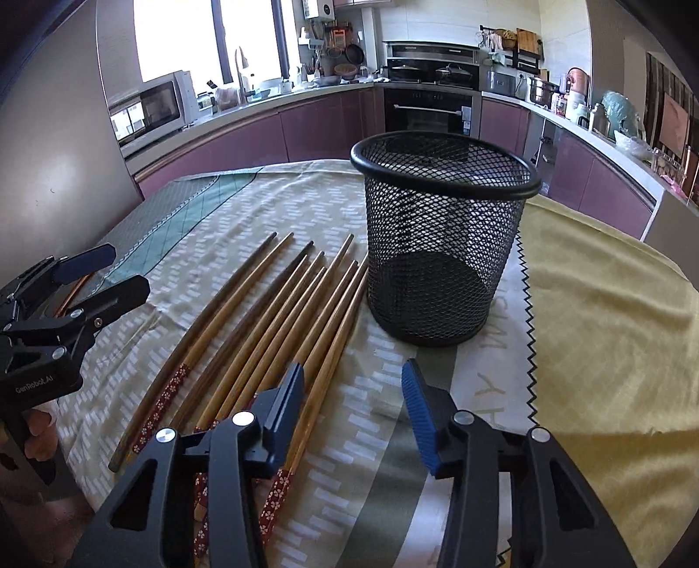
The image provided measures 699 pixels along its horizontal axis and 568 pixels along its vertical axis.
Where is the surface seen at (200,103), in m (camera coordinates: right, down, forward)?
(-0.846, -1.118, 1.017)

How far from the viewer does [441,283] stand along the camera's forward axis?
0.385 ft

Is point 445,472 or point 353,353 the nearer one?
point 445,472

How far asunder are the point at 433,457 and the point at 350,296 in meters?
0.12

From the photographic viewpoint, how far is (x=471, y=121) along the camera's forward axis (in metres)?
1.68

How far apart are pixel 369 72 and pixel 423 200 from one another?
9.417 feet

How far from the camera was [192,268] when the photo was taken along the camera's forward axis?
221 millimetres

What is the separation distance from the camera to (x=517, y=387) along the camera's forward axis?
0.12 m

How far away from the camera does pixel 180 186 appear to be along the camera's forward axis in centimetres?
39.8

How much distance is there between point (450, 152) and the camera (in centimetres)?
13.2

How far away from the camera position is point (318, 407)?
0.13 meters

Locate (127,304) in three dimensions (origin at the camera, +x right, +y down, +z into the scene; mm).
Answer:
(-123, 1, 110)

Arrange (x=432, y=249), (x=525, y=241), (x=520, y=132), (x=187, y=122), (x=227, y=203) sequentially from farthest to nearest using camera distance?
(x=520, y=132), (x=187, y=122), (x=227, y=203), (x=525, y=241), (x=432, y=249)

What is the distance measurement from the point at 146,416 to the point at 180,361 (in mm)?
47

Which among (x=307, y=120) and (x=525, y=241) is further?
(x=307, y=120)

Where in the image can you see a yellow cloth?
[612, 315]

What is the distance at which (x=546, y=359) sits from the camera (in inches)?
5.14

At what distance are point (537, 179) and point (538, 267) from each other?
128 millimetres
